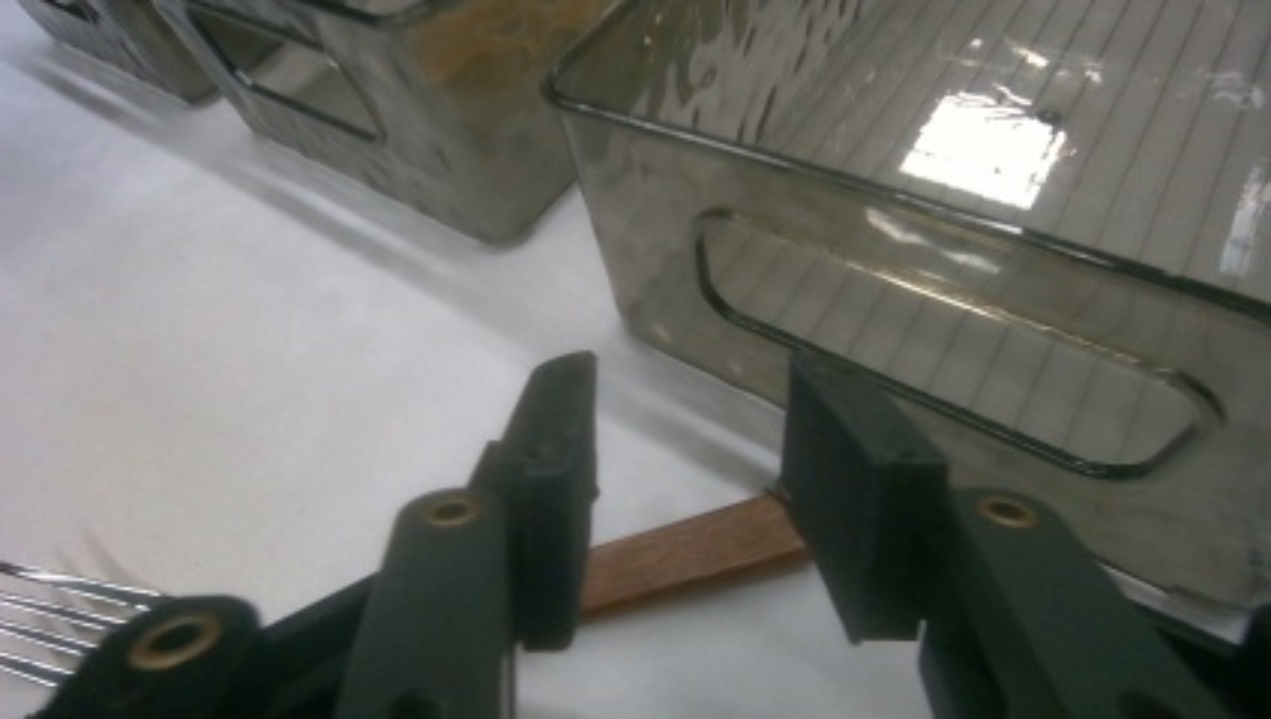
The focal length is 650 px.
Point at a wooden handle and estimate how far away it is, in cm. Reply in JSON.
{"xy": [729, 546], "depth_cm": 13.6}
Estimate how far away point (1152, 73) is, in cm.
20.7
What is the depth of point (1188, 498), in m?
0.101
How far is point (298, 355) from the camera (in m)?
0.196
